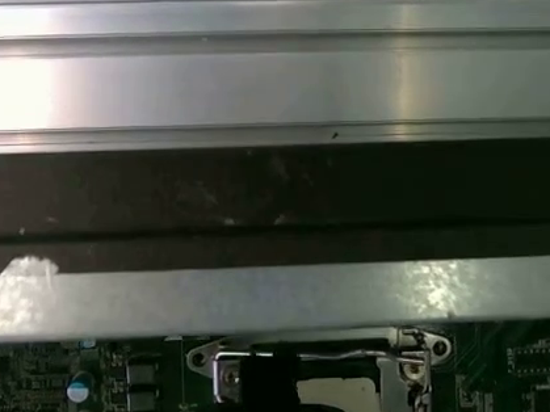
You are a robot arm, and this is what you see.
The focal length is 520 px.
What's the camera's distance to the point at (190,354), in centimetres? It's about 20.2 centimetres away.
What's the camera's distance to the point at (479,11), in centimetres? It's about 23.4 centimetres away.
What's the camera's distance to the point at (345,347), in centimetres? It's about 20.6 centimetres away.
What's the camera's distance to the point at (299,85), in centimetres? It's about 23.0 centimetres away.
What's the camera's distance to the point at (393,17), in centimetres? It's about 23.0 centimetres away.
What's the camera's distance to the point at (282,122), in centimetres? It's about 23.1 centimetres away.
